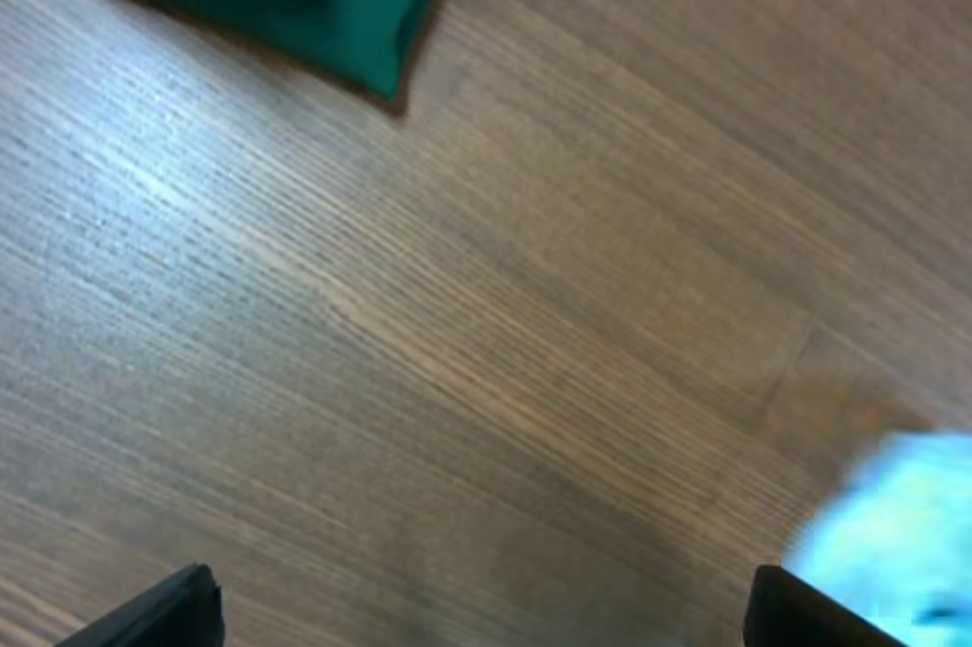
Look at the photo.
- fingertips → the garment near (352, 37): 17.7 cm.
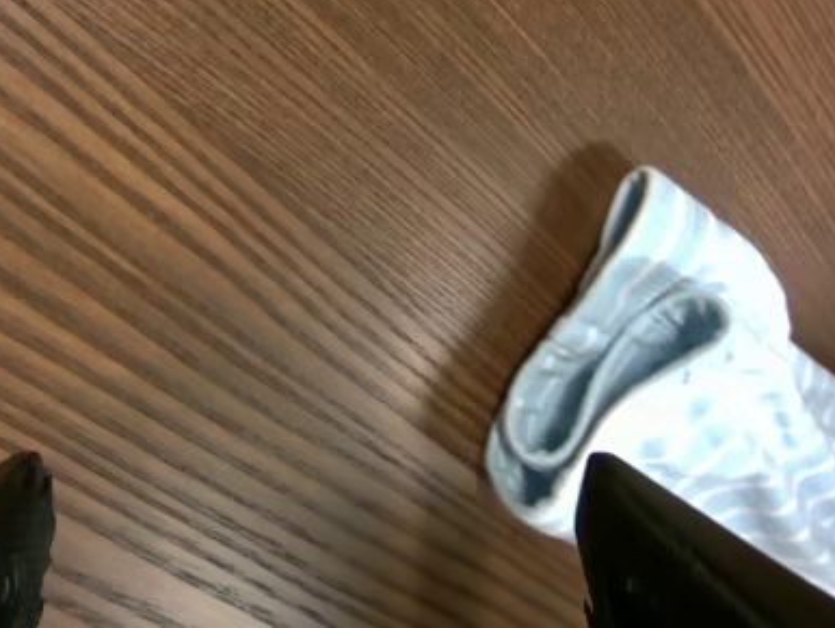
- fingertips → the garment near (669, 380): 15.7 cm.
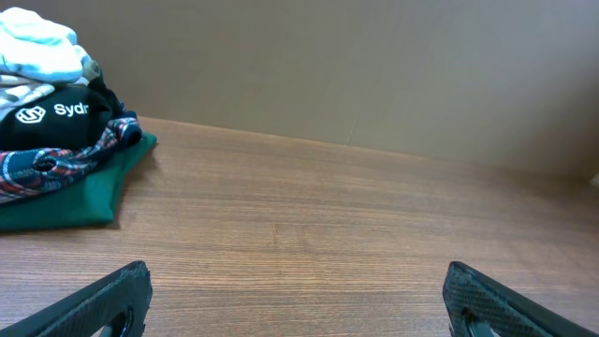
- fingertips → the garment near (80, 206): 30.6 cm.
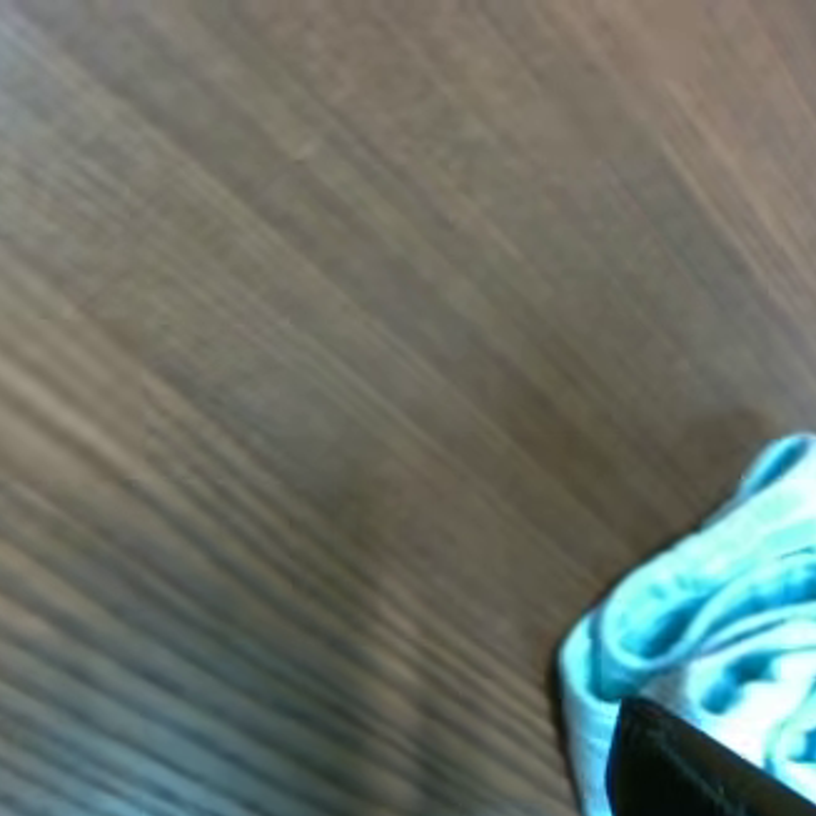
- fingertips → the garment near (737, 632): 16.0 cm.
